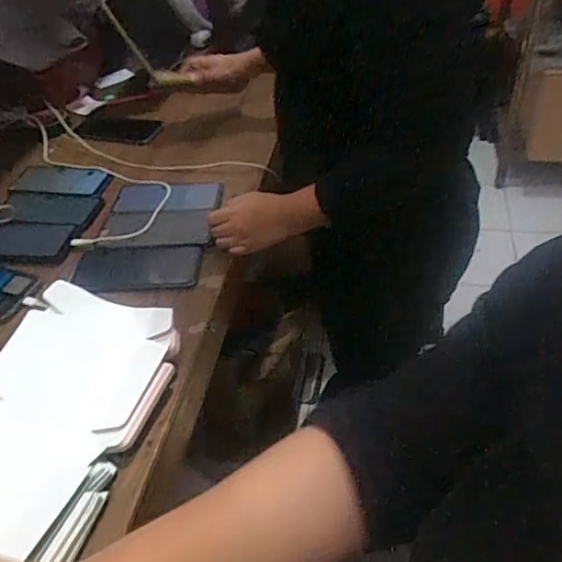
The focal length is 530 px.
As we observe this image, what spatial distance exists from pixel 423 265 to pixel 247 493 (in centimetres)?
44.6

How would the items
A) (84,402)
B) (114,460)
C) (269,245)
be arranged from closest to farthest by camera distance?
1. (114,460)
2. (84,402)
3. (269,245)

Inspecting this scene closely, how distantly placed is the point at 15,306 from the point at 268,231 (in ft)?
1.07

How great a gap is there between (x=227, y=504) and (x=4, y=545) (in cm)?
25.3

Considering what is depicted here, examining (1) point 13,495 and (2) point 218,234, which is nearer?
(1) point 13,495

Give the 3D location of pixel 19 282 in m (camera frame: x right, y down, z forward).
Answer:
(-0.332, 0.002, 0.671)

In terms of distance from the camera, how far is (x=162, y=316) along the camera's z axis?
0.56 meters

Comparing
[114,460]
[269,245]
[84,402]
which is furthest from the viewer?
[269,245]

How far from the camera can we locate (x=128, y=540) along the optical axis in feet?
1.04

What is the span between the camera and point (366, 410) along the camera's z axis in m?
0.69

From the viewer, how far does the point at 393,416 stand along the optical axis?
2.265 feet

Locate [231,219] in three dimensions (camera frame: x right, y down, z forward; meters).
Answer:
(-0.062, -0.078, 0.664)

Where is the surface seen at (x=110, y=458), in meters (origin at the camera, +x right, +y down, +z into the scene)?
(-0.158, 0.165, 0.490)

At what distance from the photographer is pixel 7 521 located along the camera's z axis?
473 millimetres

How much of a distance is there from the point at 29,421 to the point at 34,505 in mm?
83

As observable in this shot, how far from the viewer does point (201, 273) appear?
2.202 ft

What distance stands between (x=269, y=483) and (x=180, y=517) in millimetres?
63

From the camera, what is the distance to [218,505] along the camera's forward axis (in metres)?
0.34

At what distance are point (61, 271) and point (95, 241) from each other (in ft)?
0.20

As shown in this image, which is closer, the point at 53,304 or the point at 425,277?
the point at 53,304

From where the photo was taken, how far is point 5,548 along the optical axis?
1.506 ft

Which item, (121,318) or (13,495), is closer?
(13,495)

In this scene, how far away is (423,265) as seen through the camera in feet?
2.32
